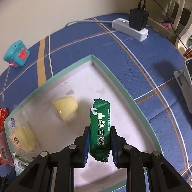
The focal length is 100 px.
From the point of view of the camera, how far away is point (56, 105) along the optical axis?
0.467ft

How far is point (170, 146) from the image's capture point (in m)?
0.122

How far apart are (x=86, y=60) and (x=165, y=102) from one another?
18.3 centimetres

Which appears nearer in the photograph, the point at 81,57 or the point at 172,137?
the point at 172,137

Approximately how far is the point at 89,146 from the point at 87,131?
17 mm

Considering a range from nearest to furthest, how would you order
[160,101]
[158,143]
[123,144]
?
[123,144]
[158,143]
[160,101]

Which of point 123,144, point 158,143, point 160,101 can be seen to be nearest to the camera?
point 123,144

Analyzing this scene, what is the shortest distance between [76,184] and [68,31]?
0.445m

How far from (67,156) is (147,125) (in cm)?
12.0

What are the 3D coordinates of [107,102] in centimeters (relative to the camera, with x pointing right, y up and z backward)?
(1.4, -0.8, -12.0)

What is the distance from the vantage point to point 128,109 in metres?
0.157

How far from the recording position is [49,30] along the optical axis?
0.298 metres

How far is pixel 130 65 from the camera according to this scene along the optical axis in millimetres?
196

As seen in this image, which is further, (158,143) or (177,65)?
(177,65)

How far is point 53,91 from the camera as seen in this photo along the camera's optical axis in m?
0.197

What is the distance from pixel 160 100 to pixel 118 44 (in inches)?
6.89

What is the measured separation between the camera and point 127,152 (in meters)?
0.066

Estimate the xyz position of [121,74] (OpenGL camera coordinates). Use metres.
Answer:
(0.053, 0.044, -0.190)

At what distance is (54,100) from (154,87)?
0.208 m

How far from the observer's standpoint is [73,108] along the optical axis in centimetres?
15.1

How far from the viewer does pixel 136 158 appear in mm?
57

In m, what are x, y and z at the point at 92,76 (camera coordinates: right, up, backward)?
(-0.007, 0.041, -0.197)

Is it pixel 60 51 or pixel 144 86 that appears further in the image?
pixel 60 51
